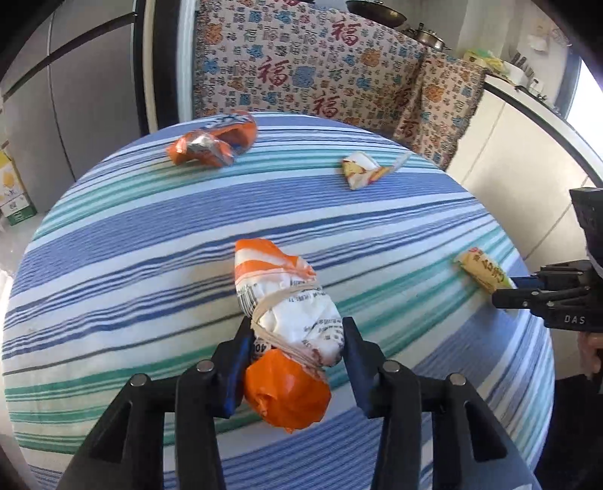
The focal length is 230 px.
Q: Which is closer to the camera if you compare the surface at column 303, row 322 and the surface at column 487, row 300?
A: The surface at column 303, row 322.
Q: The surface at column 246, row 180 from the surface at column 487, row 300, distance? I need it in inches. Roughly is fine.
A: Approx. 11 inches.
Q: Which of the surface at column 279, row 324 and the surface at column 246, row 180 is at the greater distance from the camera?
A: The surface at column 246, row 180.
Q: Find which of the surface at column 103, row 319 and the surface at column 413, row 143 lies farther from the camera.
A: The surface at column 413, row 143.
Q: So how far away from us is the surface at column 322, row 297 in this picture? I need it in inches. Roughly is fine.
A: Approx. 4 inches.
